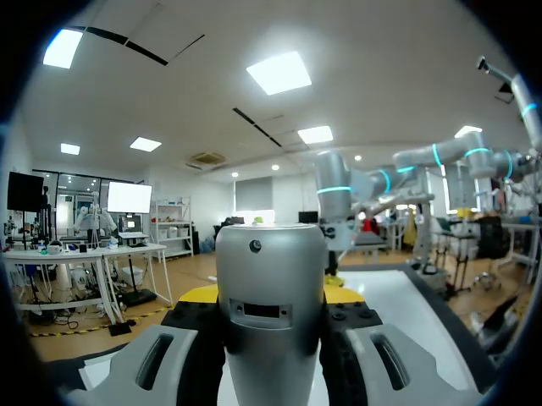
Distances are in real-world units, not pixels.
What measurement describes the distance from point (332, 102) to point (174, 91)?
222.0 centimetres

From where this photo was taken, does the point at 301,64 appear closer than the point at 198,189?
Yes

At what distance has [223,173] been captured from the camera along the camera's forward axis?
5255 mm

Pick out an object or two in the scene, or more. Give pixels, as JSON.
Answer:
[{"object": "silver inspection probe", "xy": [271, 271]}]

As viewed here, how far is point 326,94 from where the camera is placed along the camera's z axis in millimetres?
2023

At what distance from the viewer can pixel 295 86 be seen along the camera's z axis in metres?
1.81

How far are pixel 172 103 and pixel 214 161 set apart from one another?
2620 mm

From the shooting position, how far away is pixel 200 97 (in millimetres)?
1938

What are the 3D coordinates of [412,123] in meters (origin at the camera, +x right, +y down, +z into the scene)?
(2.583, -1.604, 2.339)

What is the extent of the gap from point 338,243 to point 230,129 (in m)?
3.08

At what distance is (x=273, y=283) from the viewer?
0.07 m

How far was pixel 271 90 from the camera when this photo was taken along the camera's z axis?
186.3cm

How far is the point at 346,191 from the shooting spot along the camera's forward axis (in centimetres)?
47.5

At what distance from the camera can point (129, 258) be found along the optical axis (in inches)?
64.38

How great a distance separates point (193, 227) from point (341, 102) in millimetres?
4917

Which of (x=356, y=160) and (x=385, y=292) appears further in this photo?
(x=356, y=160)

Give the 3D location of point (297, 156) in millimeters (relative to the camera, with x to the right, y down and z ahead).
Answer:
(558, -1317, 4288)

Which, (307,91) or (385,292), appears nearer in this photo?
(385,292)
